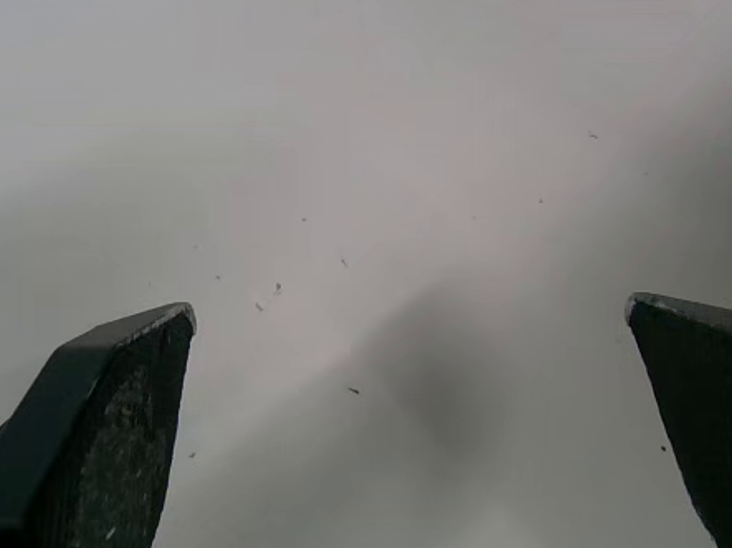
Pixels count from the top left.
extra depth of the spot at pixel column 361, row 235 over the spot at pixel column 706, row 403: 7.2 cm
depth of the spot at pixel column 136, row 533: 7.6 cm
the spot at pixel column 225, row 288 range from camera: 14.4 cm
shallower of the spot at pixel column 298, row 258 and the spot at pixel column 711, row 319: the spot at pixel column 711, row 319
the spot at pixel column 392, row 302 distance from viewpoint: 14.6 cm
